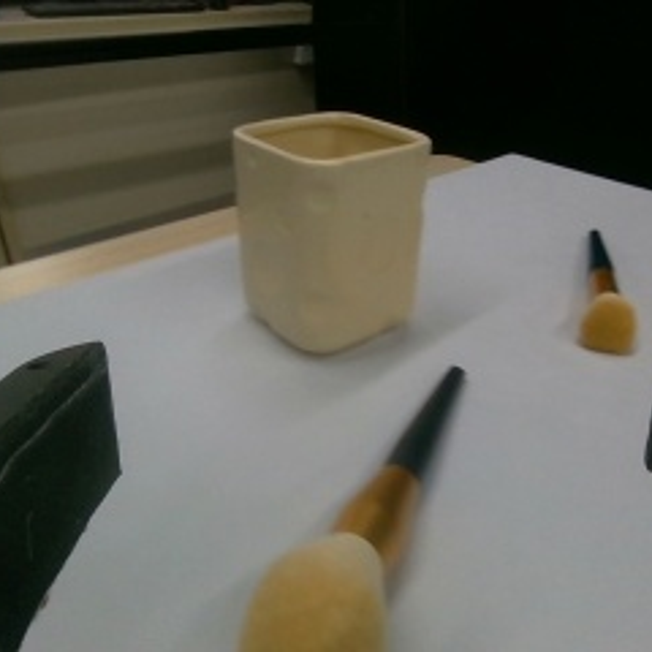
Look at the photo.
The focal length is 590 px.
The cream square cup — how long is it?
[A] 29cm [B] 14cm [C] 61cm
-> B
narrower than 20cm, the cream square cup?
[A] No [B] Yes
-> B
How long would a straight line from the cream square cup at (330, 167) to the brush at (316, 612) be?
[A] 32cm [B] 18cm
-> B
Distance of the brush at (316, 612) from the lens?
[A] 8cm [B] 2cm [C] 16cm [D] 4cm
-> C
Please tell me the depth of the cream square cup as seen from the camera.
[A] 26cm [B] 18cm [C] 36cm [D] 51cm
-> A
